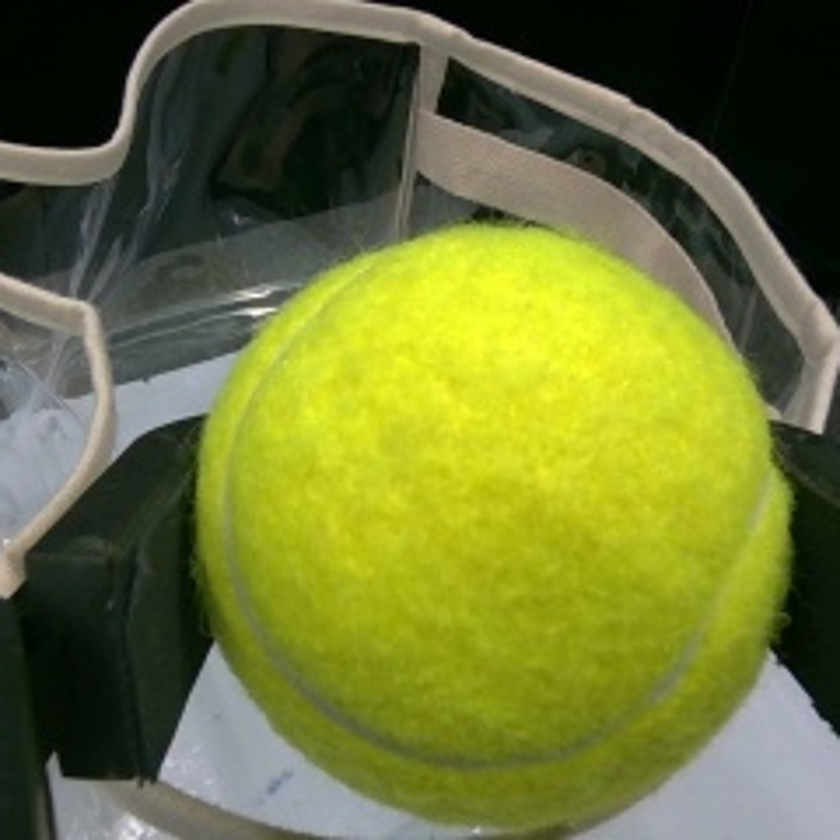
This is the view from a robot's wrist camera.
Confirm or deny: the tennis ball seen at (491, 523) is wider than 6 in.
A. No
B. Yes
A.
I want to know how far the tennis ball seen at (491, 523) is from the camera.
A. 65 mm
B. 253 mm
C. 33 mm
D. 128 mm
A.
